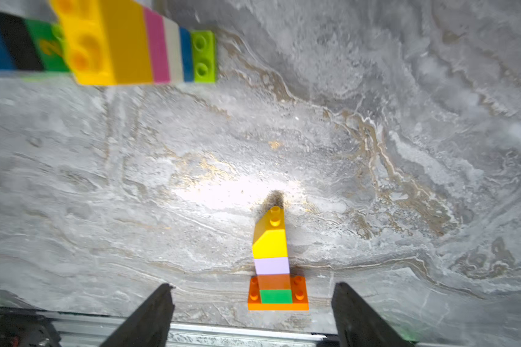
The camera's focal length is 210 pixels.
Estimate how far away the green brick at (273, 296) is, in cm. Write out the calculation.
Actual size ≈ 3.2 cm
Edges: (260, 296), (292, 296)
Apparent size = 292 - 260 = 32 px
Depth = focal length · actual size / apparent size = 210 · 3.2 / 32 = 21.0 cm
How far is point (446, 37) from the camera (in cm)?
14.0
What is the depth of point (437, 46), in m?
0.143
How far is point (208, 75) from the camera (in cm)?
15.6
